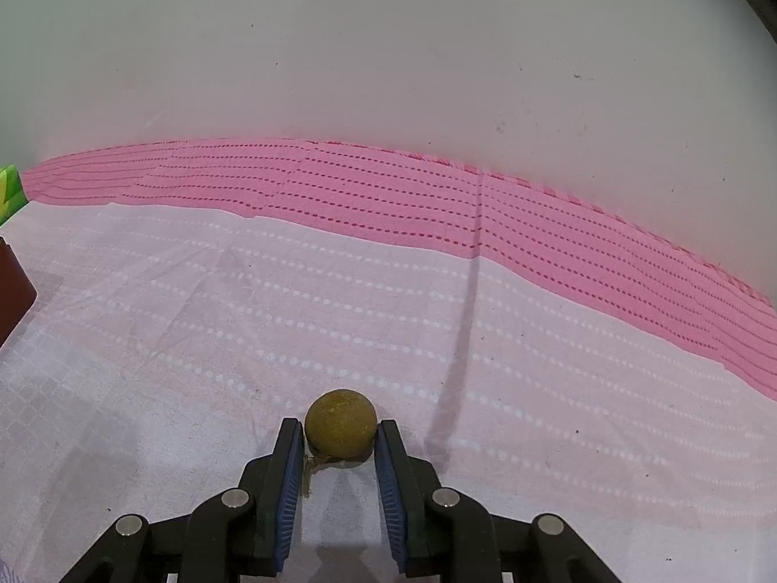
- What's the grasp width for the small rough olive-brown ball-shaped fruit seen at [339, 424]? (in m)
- approx. 0.024 m
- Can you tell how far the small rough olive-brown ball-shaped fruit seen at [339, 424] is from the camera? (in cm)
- approx. 11.2 cm
